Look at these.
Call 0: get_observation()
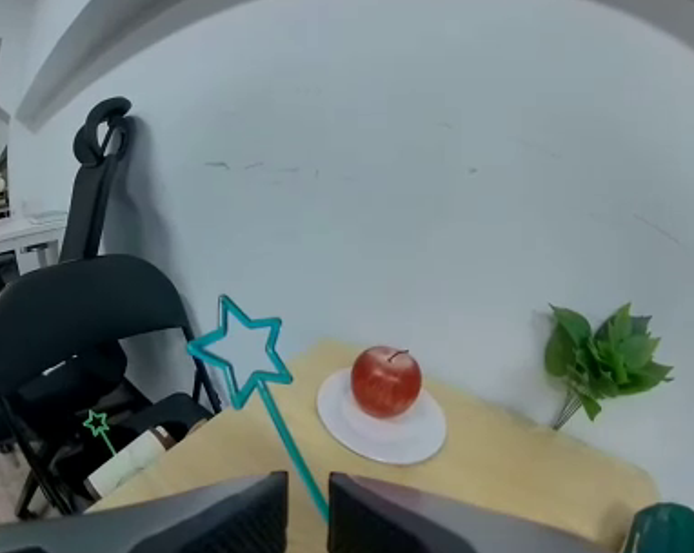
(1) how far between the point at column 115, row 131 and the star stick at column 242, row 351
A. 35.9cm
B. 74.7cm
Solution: B. 74.7cm
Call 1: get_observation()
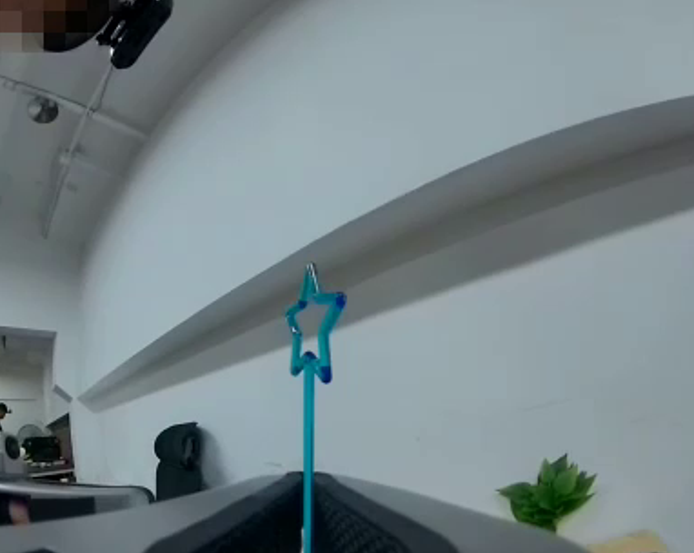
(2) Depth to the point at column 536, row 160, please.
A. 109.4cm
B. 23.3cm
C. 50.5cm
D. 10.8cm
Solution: C. 50.5cm
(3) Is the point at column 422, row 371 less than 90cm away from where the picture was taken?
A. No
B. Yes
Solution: B. Yes
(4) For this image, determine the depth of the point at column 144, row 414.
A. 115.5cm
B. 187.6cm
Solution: A. 115.5cm
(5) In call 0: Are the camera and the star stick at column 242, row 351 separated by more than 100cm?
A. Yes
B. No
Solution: B. No
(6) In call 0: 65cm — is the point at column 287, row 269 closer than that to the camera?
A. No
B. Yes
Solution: B. Yes
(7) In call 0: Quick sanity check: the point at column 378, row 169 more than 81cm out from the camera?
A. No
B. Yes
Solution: A. No
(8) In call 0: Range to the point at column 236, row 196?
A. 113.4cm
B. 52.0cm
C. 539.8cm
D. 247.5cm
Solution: B. 52.0cm
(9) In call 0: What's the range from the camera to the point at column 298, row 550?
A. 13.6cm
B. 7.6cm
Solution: A. 13.6cm
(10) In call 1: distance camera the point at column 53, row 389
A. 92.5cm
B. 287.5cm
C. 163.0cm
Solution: C. 163.0cm
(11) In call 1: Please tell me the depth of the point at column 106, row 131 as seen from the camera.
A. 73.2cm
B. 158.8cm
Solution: B. 158.8cm
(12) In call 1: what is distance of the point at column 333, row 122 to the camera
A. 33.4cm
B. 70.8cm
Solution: B. 70.8cm
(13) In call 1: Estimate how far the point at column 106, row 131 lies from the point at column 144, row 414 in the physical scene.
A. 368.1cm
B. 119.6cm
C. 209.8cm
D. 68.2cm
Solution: C. 209.8cm
